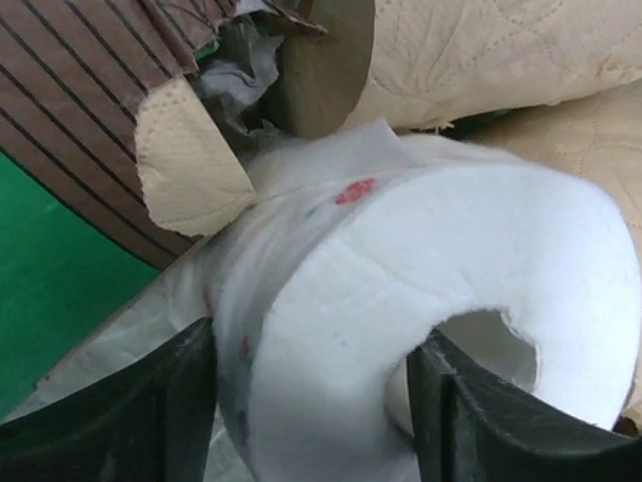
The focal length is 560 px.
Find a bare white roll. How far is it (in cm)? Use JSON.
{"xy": [378, 235], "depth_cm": 10.8}
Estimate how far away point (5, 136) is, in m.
0.091
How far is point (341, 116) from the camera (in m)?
0.135
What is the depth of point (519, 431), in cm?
7.6
